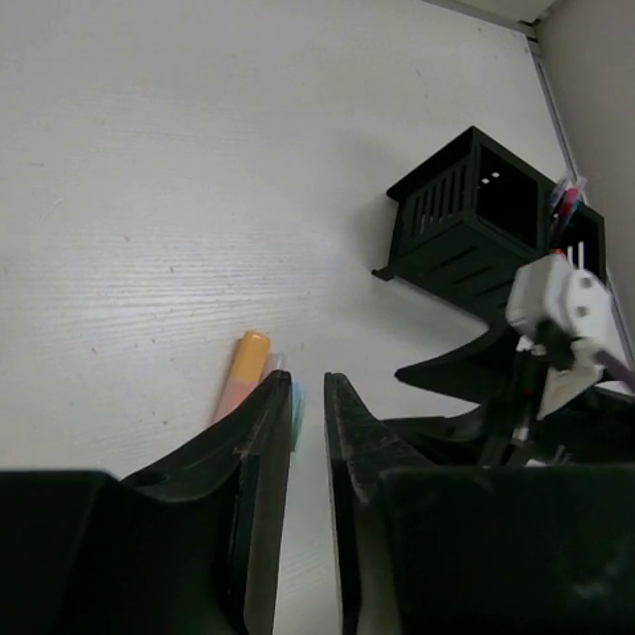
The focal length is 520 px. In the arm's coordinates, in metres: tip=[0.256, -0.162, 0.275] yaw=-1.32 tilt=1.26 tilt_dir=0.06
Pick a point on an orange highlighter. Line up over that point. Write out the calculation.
Orange highlighter: pixel (250, 357)
Spot straight below the gripper: (134, 451)
Gap right in the image ≈ 0.079 m
Gap up in the image ≈ 0.075 m
Image right, in the arm's axes = (cos(yaw), sin(yaw)) = (cos(-1.32), sin(-1.32)) = (0.248, -0.969)
Image up, in the arm's axes = (-sin(yaw), cos(yaw)) = (0.969, 0.248)
Move = gap right × image right + gap up × image up = 0.079 × (0.248, -0.969) + 0.075 × (0.969, 0.248) = (0.092, -0.058) m
Target = tip + move = (0.256, -0.162) + (0.092, -0.058) = (0.348, -0.220) m
Length of the move = √(0.092² + (-0.058)²) = 0.109 m
Lined up already (within 0.02 m)? 0.109 ≥ 0.02, so no
